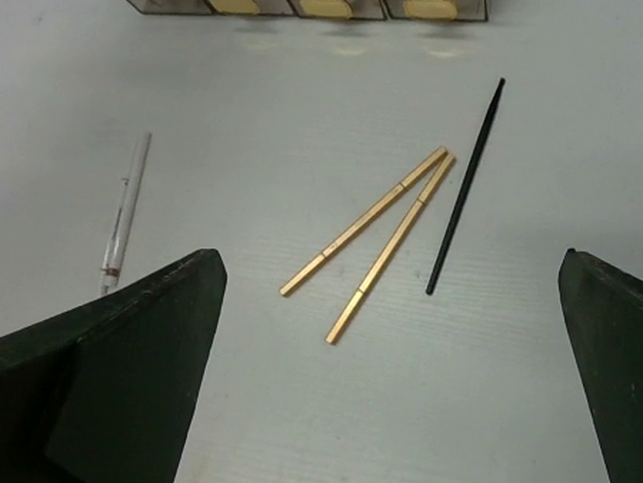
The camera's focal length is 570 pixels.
If the black pencil at 493,106 were nudged away from the picture's centre line, which way would it travel, right or left?

right

If a robot asked for the rightmost of the black pencil at 493,106 and the thin white stick at 112,267 picked the black pencil at 493,106, did it make a mistake?

no

